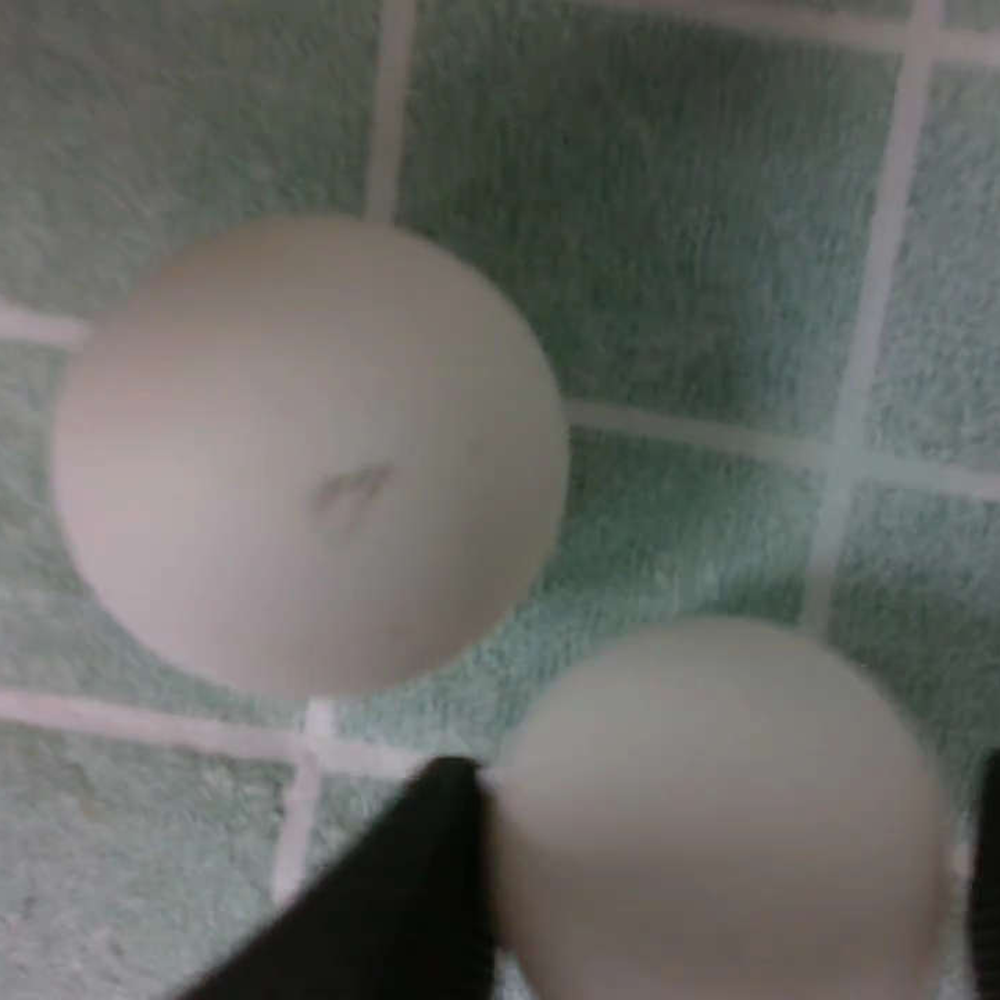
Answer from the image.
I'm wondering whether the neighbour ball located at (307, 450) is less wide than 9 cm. Yes.
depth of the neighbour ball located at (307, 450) Looking through the camera, the neighbour ball located at (307, 450) is about 8.8 cm away.
